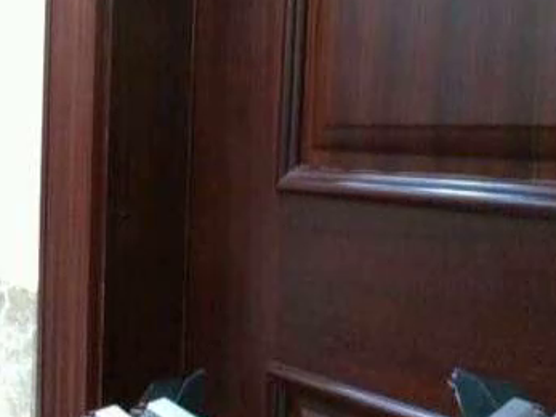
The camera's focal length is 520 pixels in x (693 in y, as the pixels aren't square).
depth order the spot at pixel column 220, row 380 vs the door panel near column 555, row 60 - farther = spot at pixel column 220, row 380
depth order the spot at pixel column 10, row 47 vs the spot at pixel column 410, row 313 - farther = spot at pixel column 10, row 47
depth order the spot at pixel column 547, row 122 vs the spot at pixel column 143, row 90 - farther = spot at pixel column 143, row 90
